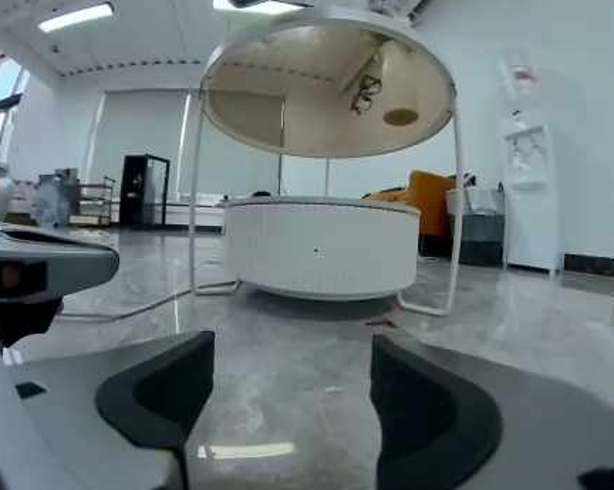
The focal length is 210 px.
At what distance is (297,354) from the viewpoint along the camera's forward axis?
249 millimetres

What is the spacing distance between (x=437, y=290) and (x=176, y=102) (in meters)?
4.341

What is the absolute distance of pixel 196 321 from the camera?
302 mm

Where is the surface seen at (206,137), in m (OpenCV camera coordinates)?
(-1.672, -1.816, 3.131)

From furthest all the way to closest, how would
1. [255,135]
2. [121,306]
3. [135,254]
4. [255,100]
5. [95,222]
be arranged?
[95,222]
[135,254]
[255,135]
[255,100]
[121,306]

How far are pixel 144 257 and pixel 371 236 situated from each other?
89.2 centimetres

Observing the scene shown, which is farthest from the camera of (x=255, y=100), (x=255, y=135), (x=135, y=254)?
(x=135, y=254)

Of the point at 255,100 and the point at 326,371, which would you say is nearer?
the point at 326,371

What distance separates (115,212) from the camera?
2.710 m

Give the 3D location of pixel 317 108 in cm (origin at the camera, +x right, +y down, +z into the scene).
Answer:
(3.0, -33.7, 47.4)

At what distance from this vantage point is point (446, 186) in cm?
127.7

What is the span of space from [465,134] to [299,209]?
193.6cm

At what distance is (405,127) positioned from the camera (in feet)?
1.717

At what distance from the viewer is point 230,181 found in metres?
3.357

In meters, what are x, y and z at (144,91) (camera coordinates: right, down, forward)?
(-2.864, -2.722, 2.668)

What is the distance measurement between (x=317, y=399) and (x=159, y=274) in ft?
1.878

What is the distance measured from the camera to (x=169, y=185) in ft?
10.069

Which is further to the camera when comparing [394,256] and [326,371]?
[394,256]

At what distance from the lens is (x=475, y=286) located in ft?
1.983

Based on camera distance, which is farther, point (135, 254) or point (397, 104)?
point (135, 254)

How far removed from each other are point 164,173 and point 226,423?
333.3 centimetres

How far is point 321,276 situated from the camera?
319mm

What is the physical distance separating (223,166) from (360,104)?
3.356 metres
